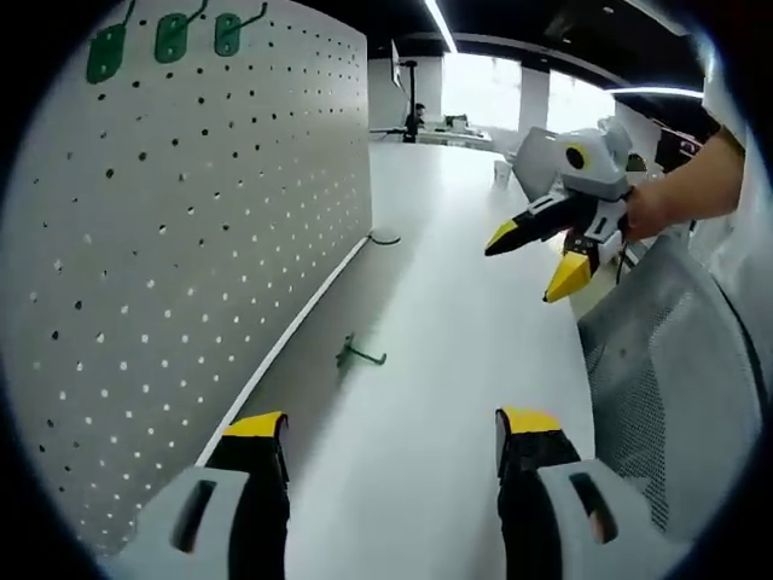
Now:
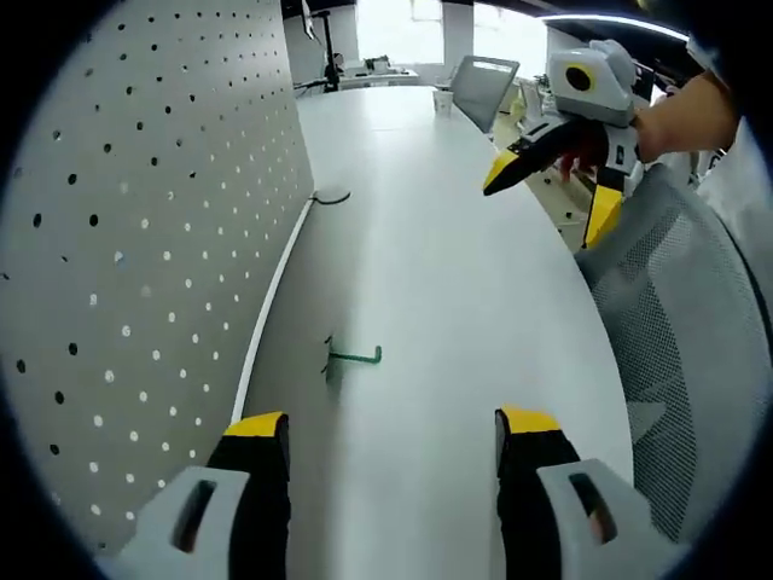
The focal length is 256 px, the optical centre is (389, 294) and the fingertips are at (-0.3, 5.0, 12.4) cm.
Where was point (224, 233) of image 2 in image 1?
[280, 251]
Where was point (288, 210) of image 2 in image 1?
[337, 247]
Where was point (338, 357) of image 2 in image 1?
[353, 351]
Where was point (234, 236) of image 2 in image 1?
[288, 256]
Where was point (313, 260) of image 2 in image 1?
[352, 288]
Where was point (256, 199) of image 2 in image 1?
[312, 232]
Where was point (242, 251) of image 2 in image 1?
[290, 270]
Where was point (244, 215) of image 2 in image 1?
[299, 242]
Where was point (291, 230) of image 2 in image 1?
[339, 261]
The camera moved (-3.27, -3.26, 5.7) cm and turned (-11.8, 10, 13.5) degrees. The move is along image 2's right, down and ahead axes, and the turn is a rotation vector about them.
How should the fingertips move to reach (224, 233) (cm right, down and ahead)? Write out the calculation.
Match in image 1: (280, 251)
Lens distortion: too large to triangulate
Depth by eye ≈ 16.4 cm
Right of the camera ≈ -12.8 cm
Down from the camera ≈ -4.7 cm
From the fingertips = (right, down, depth) − fingertips = (-12.8, -4.7, 16.4) − (-0.3, 5.0, 12.4) = (-12.5, -9.7, 4.0) cm
If I closed now, would that point be between the fingertips? no
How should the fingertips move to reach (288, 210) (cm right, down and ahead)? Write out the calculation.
Match in image 1: (337, 247)
Lens distortion: too large to triangulate
Depth by eye ≈ 27.9 cm
Right of the camera ≈ -12.2 cm
Down from the camera ≈ -10.1 cm
From the fingertips = (right, down, depth) − fingertips = (-12.2, -10.1, 27.9) − (-0.3, 5.0, 12.4) = (-11.9, -15.1, 15.5) cm
If I closed now, would that point be between the fingertips? no
